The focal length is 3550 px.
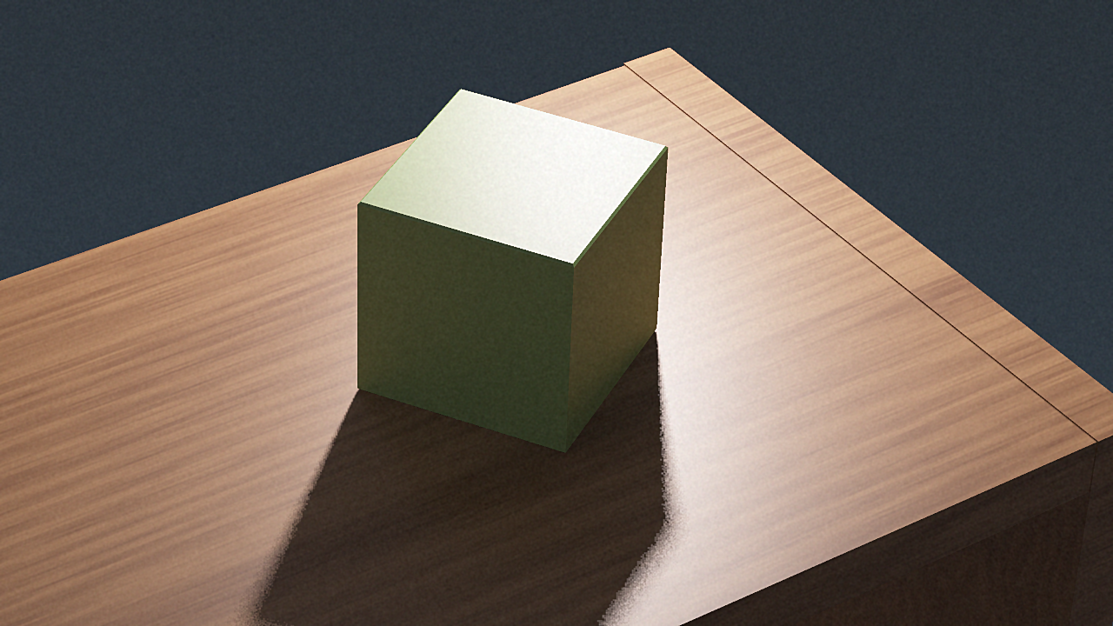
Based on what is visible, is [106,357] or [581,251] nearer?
[581,251]

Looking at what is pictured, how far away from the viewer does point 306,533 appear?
2.743 ft

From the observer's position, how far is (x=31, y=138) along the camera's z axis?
9.668ft

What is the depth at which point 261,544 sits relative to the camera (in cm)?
83.2

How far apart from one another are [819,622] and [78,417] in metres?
0.249

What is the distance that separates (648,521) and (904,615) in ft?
0.503

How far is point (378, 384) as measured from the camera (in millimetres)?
877

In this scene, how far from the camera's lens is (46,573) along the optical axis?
82.1cm

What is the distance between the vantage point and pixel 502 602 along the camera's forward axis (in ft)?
2.685

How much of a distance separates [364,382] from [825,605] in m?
0.128

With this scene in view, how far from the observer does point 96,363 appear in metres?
0.886

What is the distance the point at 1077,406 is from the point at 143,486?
0.763 feet

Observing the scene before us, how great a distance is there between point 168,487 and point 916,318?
0.201m

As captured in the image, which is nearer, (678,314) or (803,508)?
(803,508)

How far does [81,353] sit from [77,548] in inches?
2.97

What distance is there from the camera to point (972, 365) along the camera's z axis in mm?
898

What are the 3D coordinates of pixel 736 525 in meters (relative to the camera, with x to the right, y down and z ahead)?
(0.043, 0.051, 0.844)

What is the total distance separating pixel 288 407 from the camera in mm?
874

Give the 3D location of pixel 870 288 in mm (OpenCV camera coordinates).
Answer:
(82, -6, 923)

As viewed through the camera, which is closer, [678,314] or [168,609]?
[168,609]

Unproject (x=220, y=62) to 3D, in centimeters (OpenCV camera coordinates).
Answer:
(-28.9, -21.6, 305.1)
